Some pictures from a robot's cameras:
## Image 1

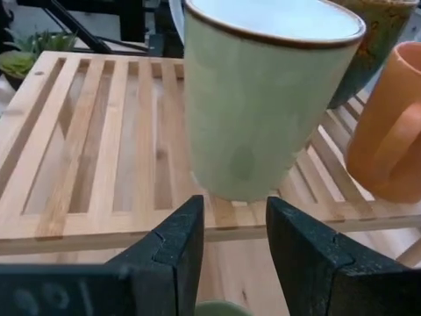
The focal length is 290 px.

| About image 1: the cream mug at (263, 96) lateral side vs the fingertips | right |
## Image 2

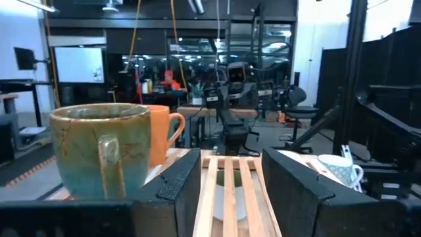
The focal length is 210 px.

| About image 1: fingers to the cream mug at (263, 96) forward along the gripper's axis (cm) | 5.3 |
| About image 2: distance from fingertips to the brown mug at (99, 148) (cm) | 11.9 |
